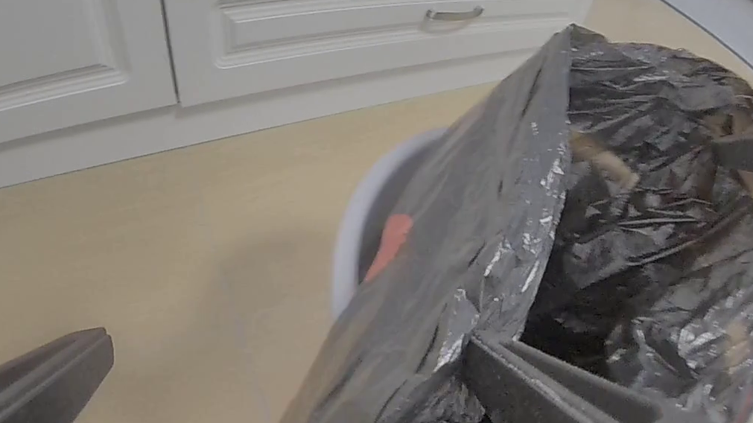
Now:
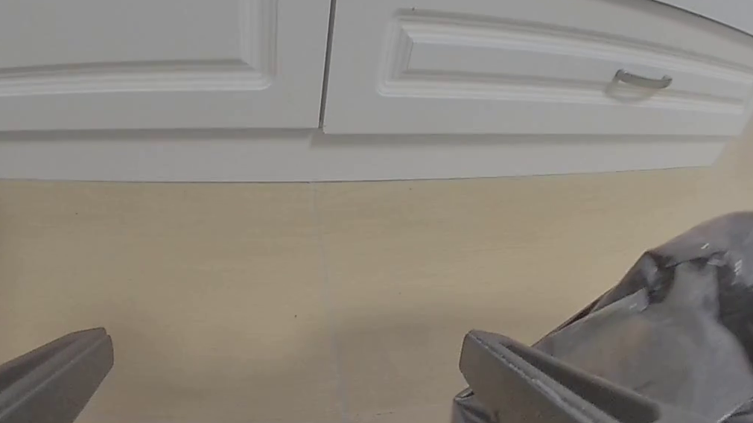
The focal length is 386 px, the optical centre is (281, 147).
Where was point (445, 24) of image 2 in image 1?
[261, 4]
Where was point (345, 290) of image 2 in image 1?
[222, 227]
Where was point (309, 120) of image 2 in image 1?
[168, 99]
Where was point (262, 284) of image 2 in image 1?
[157, 237]
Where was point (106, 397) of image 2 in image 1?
hidden
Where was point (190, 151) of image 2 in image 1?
[78, 144]
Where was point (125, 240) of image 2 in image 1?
[43, 230]
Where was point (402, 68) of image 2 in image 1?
[233, 45]
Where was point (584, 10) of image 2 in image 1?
out of view
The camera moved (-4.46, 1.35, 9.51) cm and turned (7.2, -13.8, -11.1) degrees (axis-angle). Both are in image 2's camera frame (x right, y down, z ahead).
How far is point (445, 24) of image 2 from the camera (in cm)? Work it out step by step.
Match in image 1: (261, 4)
Lens distortion: too large to triangulate
Depth ≈ 32.8 cm
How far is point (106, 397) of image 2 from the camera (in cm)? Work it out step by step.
Match in image 1: hidden, so can't triangulate
Depth ≈ 25.5 cm
